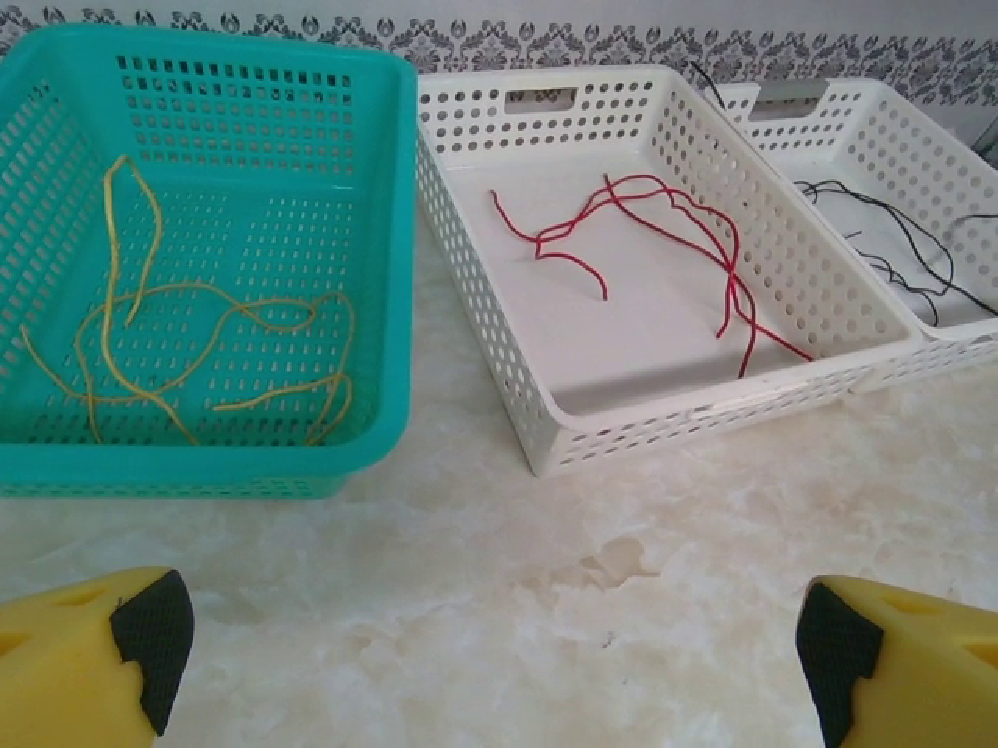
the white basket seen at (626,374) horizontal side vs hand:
Right
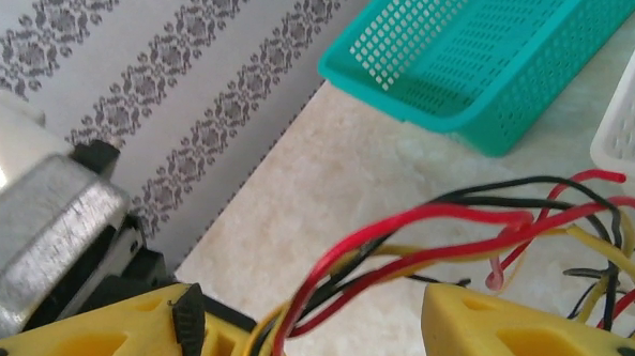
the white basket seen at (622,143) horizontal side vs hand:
Right
